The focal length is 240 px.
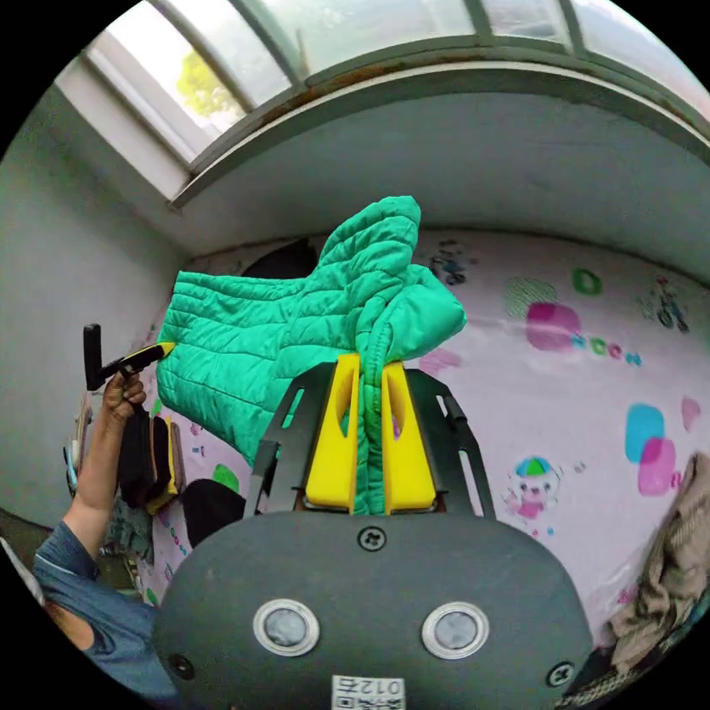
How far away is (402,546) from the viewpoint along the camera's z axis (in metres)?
0.041

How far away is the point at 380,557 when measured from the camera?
0.130ft

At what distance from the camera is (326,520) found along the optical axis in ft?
0.155

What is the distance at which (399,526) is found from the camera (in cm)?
4.5

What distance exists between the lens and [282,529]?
0.045m

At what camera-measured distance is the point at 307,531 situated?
4.5 cm

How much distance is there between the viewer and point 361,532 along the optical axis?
0.147ft
